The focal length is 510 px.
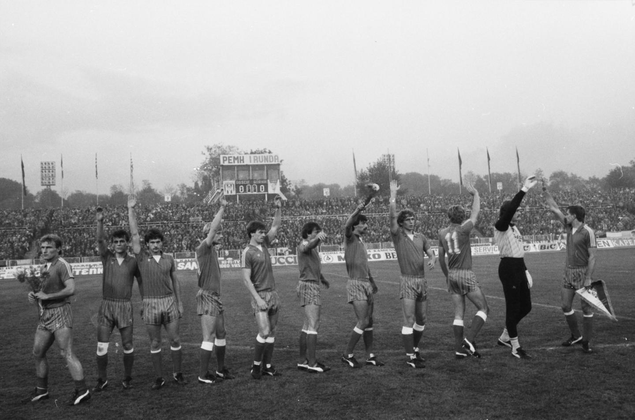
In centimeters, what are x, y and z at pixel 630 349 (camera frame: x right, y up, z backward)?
(487, -216, -788)

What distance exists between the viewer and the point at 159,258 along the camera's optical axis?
7.24 m

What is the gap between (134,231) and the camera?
22.7 ft

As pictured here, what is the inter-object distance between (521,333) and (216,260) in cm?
586

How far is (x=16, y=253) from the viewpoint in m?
38.8

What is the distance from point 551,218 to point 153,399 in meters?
49.6

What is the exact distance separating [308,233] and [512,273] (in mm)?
3191

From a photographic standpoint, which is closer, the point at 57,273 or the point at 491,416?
the point at 491,416

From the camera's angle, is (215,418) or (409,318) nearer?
(215,418)

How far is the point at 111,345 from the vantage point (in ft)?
35.5

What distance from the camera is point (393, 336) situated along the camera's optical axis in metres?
9.95

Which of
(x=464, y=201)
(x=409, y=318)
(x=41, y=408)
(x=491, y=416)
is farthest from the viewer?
(x=464, y=201)

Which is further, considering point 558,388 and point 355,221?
point 355,221

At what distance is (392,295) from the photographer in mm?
17062

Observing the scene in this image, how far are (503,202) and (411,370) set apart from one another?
296 centimetres

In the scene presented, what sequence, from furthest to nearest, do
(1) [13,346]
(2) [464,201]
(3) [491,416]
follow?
1. (2) [464,201]
2. (1) [13,346]
3. (3) [491,416]

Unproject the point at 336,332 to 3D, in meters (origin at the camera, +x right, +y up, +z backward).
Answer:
(0.40, -2.57, -10.65)

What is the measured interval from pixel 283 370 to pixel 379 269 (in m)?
21.7

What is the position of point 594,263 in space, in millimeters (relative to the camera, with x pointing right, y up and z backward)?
(4327, -834, -7938)

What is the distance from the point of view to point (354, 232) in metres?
7.95

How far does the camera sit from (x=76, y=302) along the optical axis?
1850cm

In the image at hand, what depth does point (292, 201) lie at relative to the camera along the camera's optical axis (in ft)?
182

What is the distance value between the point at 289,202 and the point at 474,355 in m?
47.6
